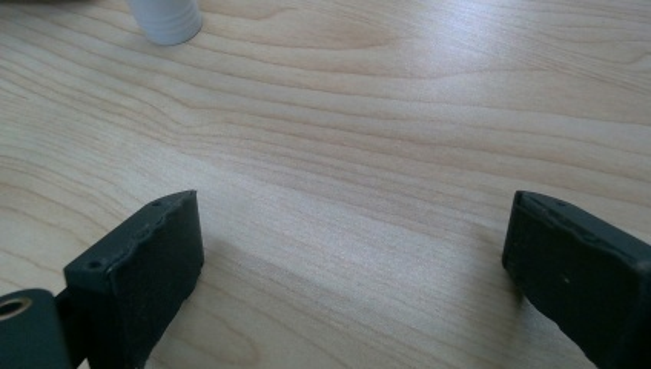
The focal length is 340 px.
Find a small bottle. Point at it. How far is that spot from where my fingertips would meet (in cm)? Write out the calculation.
Where the fingertips would meet: at (351, 203), depth ≈ 11.2 cm
Small bottle: at (165, 19), depth ≈ 13.1 cm
Ahead = object depth - fingertip depth = 13.1 - 11.2 = 1.9 cm
Right of the fingertips ≈ -7.2 cm
Down from the fingertips ≈ -7.2 cm
Distance = sqrt(ahead^2 + right^2 + down^2) = sqrt(1.9^2 + (-7.2)^2 + (-7.2)^2) = 10.4 cm
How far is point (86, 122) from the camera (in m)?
0.123
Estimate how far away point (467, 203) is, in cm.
10.8
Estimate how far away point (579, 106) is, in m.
0.126
